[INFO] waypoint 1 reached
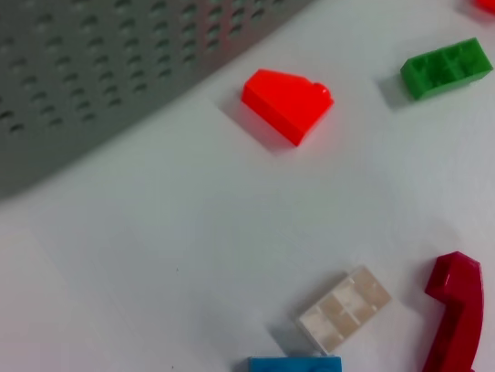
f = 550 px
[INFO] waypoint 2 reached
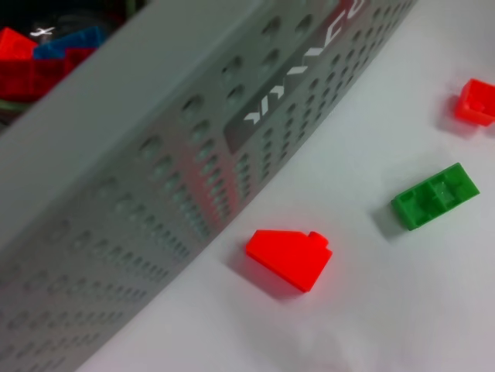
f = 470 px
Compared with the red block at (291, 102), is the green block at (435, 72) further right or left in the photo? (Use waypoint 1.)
right

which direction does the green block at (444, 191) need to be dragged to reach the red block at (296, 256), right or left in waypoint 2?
left

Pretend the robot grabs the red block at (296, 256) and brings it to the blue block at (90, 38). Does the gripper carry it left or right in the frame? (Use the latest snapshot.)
left

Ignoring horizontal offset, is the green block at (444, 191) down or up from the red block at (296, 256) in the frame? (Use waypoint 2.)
up

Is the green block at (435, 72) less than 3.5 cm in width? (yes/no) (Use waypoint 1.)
Yes.

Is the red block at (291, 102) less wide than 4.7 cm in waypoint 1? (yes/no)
Yes.

